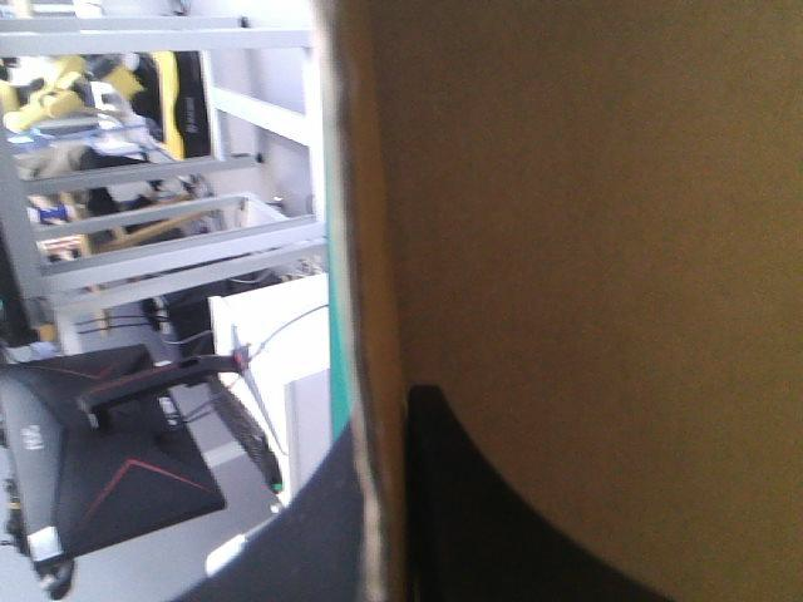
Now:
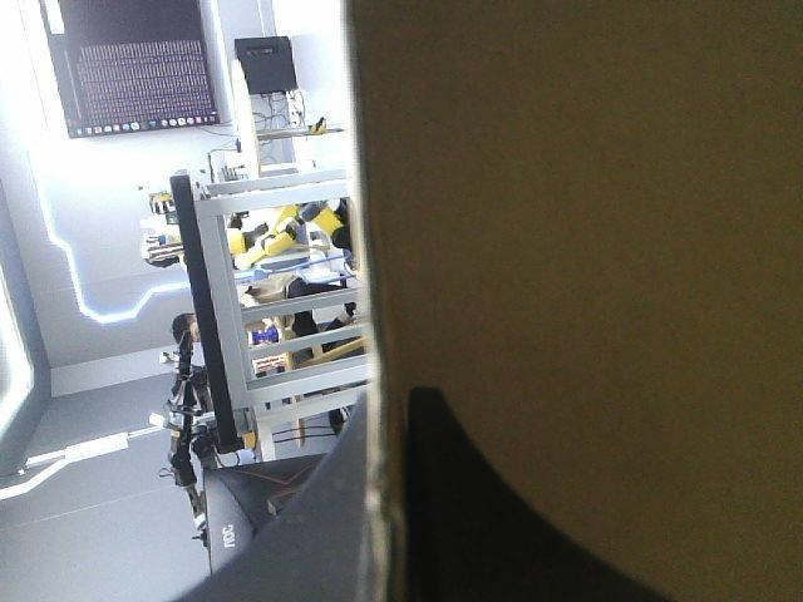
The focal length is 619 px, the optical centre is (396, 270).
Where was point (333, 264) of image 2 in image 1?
[131, 133]
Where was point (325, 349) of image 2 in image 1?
[129, 231]
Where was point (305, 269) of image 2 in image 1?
[96, 137]
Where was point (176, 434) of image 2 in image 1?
out of view
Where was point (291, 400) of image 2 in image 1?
[93, 288]
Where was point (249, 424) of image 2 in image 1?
[44, 315]
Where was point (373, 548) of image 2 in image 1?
on the gripper
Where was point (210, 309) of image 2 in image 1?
out of view
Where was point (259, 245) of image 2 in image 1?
[36, 103]
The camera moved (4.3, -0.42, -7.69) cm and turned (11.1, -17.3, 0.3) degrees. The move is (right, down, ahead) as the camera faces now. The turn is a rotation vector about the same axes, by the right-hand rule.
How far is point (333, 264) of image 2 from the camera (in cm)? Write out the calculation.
Same point in image 1: (131, 133)
Lens distortion: small
Without the rotation = (131, 133) rotated by (-11.1, 17.3, -0.3) degrees = (336, 262)
Disparity in x = 336 - 333 = 3 px, too small to triangulate
Depth ≈ 401.7 cm
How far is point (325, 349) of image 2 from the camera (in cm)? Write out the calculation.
Same point in image 1: (129, 231)
Lens distortion: small
Without the rotation = (129, 231) rotated by (-11.1, 17.3, -0.3) degrees = (330, 352)
Disparity in x = 330 - 325 = 5 px, too small to triangulate
Depth ≈ 347.2 cm
